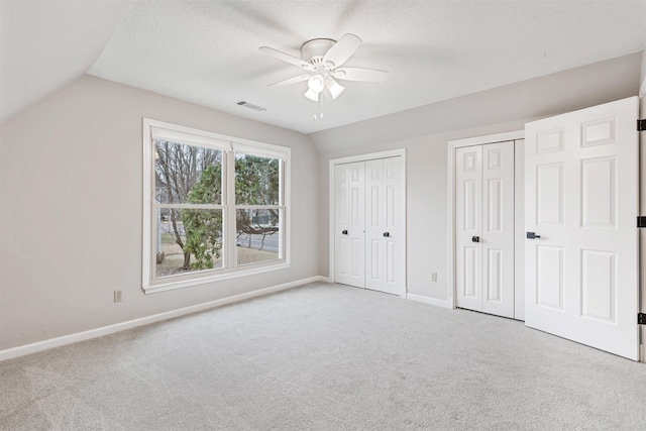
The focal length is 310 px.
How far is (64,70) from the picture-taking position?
2395 millimetres

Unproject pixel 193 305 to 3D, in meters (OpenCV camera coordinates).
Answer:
(-1.60, 1.11, 3.88)

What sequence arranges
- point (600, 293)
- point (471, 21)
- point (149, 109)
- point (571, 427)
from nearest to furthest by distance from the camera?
point (571, 427) < point (471, 21) < point (600, 293) < point (149, 109)

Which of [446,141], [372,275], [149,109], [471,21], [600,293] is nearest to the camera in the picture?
[471,21]

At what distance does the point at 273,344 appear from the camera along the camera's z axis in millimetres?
2922

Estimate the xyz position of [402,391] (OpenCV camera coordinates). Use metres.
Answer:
(0.55, 1.21, 2.17)

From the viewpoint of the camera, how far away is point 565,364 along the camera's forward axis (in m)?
2.53

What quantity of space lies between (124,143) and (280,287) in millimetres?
2840

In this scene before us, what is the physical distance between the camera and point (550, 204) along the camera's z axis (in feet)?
10.4

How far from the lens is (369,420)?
73.7 inches

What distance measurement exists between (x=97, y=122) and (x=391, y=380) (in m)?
3.56

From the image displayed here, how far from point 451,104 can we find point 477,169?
86 centimetres

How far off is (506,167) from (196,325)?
3.94 meters

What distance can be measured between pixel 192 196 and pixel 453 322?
3.47 m

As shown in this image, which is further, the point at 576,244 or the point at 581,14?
the point at 576,244

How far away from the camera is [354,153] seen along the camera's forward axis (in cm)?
516

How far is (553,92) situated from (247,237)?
4.05 m

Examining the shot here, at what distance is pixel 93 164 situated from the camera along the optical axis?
3100 millimetres

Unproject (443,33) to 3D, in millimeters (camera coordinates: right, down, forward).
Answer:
(892, -1344, 2328)

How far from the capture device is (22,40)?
159 cm

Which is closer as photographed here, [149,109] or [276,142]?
[149,109]

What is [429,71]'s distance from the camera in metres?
2.96
